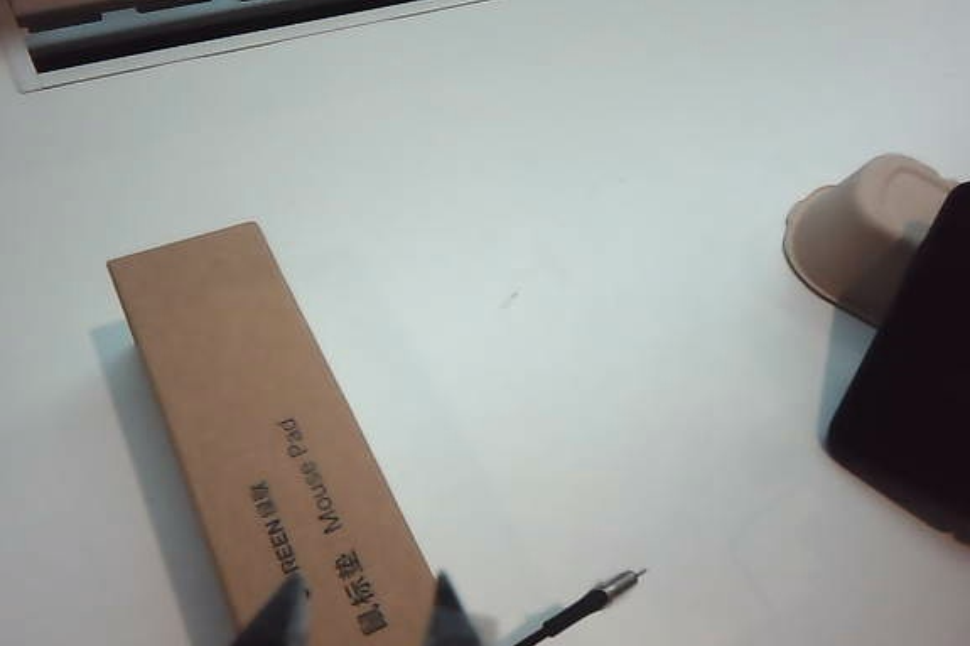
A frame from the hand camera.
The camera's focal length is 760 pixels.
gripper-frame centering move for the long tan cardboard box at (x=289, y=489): 0.049m left, 0.118m down
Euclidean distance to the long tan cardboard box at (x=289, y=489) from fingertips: 0.194m
